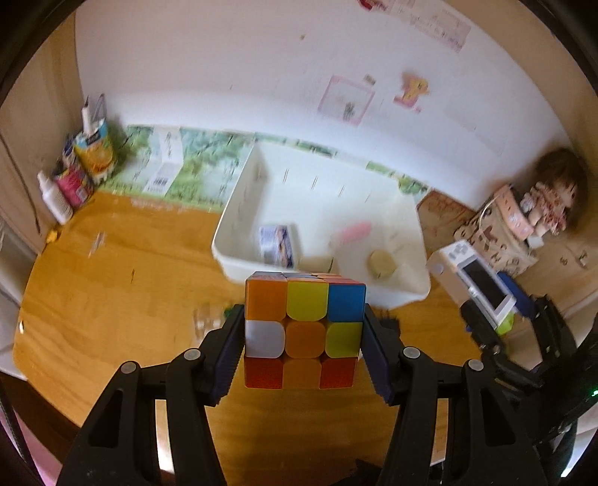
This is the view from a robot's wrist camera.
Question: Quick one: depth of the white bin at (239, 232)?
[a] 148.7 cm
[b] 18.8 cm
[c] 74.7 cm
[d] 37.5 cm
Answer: [d] 37.5 cm

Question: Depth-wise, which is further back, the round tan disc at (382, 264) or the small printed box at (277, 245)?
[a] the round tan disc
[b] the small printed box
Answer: [a] the round tan disc

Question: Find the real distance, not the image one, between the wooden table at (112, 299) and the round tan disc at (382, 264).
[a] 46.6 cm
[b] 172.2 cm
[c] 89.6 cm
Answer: [a] 46.6 cm

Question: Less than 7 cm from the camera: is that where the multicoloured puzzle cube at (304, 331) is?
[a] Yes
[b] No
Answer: [b] No

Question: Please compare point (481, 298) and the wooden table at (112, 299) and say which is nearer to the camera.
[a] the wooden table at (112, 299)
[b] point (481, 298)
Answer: [b] point (481, 298)

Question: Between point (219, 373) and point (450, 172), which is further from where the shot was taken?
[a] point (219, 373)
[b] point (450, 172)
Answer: [b] point (450, 172)

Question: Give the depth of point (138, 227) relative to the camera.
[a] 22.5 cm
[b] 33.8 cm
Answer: [b] 33.8 cm

